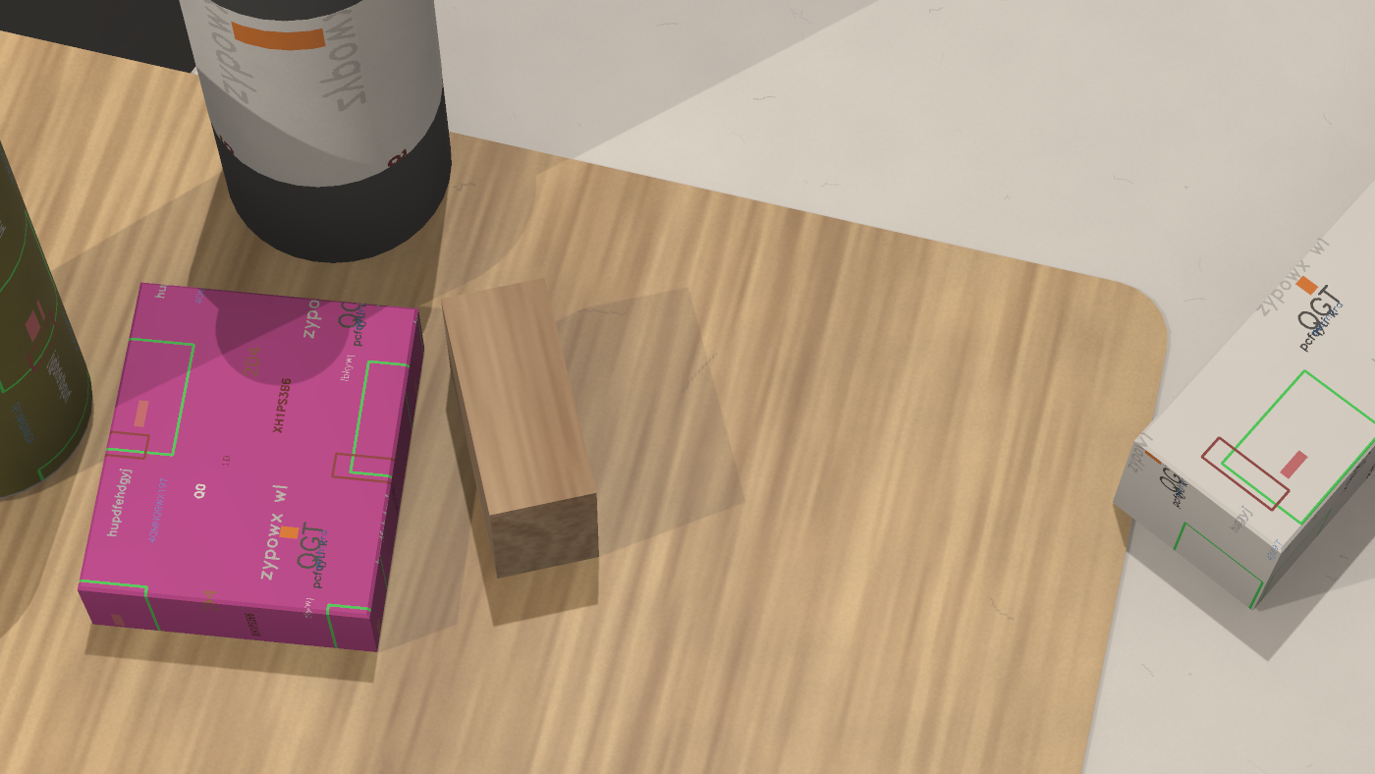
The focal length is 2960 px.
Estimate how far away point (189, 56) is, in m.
1.62
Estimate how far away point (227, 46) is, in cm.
68.7
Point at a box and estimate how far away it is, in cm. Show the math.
Pixel: (254, 468)
Edge pixels: (224, 636), (277, 296)
Apparent size = √((277 - 224)² + (636 - 296)²) = 344 px
Actual size ≈ 8.7 cm
Depth = focal length · actual size / apparent size = 2960 · 8.7 / 344 = 74.9 cm
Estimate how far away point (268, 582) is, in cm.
70.7
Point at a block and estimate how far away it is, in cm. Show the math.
Pixel: (522, 427)
Edge pixels: (491, 289), (553, 566)
Apparent size = √((553 - 491)² + (566 - 289)²) = 284 px
Actual size ≈ 7.0 cm
Depth = focal length · actual size / apparent size = 2960 · 7.0 / 284 = 73.0 cm
